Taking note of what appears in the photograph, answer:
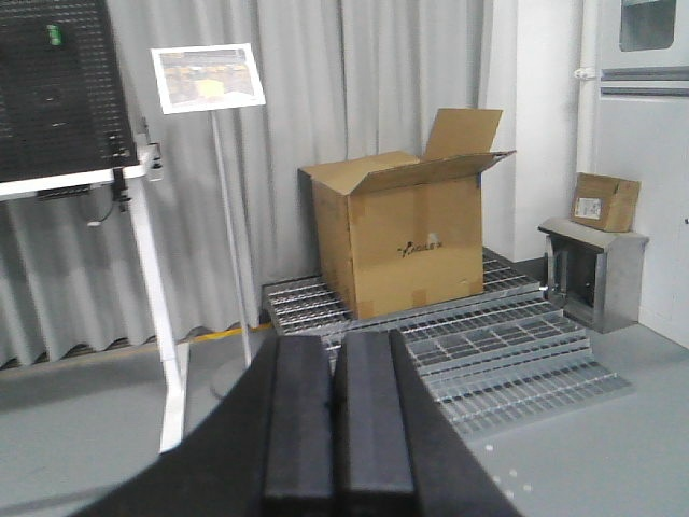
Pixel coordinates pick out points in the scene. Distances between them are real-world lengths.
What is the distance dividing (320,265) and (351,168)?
503 mm

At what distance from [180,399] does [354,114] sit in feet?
4.296

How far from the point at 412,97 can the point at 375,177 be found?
2.748 feet

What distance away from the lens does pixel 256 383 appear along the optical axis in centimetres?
9.5

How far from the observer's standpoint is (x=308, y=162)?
2.253 m

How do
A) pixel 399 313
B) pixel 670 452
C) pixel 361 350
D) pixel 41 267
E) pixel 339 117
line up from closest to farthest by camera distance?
1. pixel 361 350
2. pixel 670 452
3. pixel 399 313
4. pixel 41 267
5. pixel 339 117

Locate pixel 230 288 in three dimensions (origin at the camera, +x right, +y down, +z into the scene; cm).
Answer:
(-42.6, 22.5, 223.6)

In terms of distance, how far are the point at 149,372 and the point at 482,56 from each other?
183.4 centimetres

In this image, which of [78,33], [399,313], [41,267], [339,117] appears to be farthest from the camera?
[339,117]

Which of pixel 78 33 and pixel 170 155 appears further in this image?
pixel 170 155

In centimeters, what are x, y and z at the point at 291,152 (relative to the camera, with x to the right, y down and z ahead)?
(-17.2, -34.6, 222.8)

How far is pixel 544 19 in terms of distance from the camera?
2.173m

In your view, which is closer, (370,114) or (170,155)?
(170,155)

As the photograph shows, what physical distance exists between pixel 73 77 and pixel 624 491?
5.483 feet

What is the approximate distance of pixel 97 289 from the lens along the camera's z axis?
2.103 m

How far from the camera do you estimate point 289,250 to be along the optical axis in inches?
92.37

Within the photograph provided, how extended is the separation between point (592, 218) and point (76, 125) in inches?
70.21

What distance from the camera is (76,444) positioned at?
163.7 cm

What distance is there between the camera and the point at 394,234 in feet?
5.772

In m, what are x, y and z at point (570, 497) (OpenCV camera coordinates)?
(0.576, 0.636, 1.293)

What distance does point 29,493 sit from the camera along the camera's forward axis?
4.753 ft

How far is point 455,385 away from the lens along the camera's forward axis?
5.483 feet
